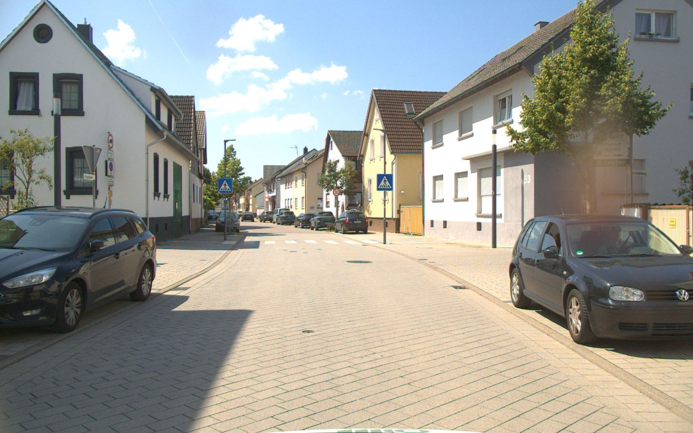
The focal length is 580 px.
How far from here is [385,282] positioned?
40.3 ft

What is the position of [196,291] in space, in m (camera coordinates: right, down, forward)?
(-3.04, 1.45, 11.37)

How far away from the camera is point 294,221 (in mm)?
70159

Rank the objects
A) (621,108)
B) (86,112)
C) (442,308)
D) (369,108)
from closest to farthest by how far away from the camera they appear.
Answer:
(442,308) < (621,108) < (86,112) < (369,108)

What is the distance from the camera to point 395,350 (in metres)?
6.37

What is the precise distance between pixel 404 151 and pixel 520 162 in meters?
16.6

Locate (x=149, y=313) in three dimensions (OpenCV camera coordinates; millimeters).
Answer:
(-3072, 1454, 8861)

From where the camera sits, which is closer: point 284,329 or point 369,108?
point 284,329

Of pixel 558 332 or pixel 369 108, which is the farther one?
pixel 369 108

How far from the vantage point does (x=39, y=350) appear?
6372 mm

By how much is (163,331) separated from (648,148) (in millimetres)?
20751

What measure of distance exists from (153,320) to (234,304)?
60.9 inches

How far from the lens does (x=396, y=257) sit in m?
18.4

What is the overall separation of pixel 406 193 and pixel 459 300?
29459 mm

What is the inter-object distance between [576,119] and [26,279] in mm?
12545

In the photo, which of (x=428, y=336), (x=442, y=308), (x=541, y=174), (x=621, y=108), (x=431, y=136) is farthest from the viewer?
(x=431, y=136)

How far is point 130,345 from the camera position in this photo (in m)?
6.67

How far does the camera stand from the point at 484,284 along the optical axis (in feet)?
39.5

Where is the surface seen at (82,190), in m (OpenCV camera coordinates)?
(-10.95, -0.88, 23.64)

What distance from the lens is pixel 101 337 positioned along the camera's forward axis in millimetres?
7261

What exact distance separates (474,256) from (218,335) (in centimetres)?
1268

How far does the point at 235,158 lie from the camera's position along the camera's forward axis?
3909 centimetres

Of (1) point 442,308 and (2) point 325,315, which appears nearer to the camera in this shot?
(2) point 325,315
